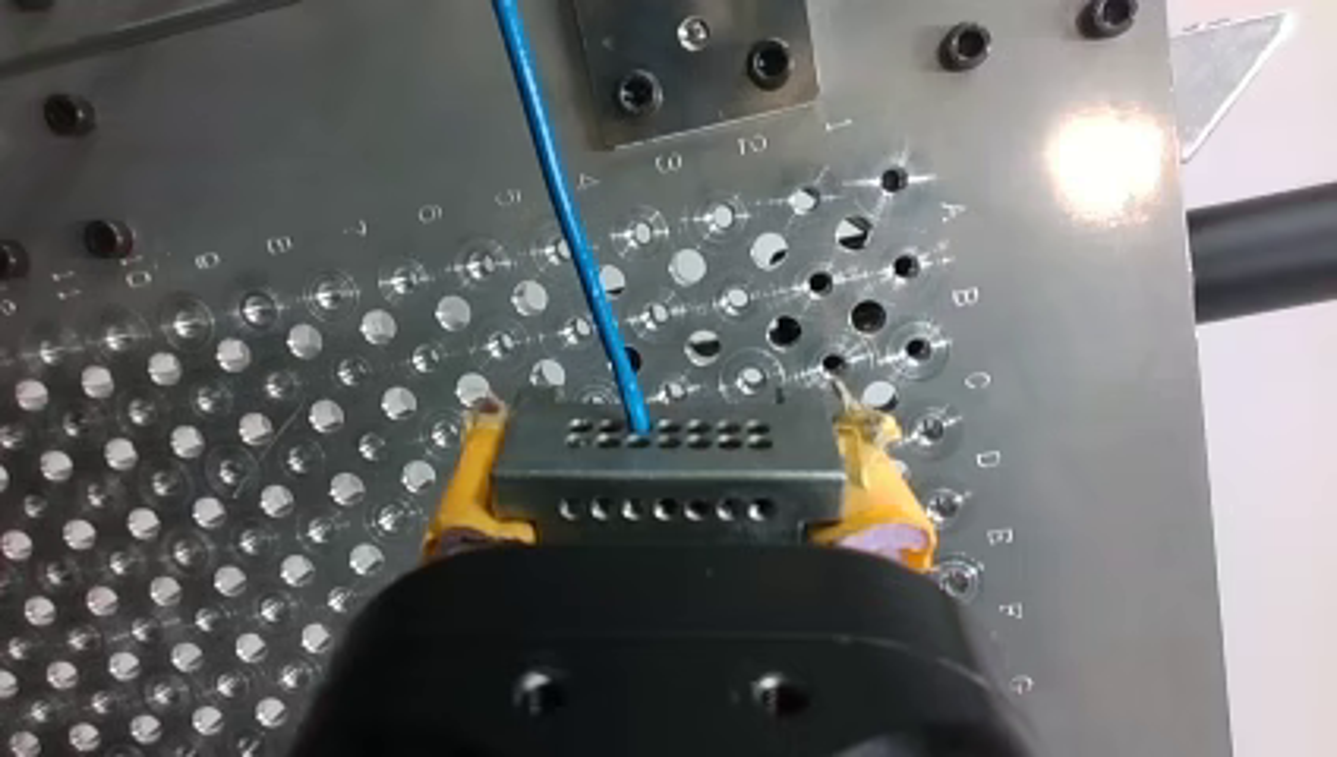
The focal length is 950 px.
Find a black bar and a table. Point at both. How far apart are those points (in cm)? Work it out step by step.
Black bar: pixel (1262, 257), depth ≈ 25.1 cm
Table: pixel (238, 474), depth ≈ 25.8 cm
Offset in the image plane ≈ 27.9 cm
Depth offset = 25.8 - 25.1 = 0.7 cm
Distance = sqrt(offset in the image plane^2 + depth offset^2) = sqrt(27.9^2 + 0.7^2) = 27.9 cm
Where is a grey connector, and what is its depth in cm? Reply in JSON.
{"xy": [663, 452], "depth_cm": 11.6}
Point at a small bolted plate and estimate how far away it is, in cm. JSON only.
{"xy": [695, 48], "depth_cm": 21.8}
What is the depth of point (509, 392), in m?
0.247
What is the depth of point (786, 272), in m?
0.232
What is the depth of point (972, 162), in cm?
22.8
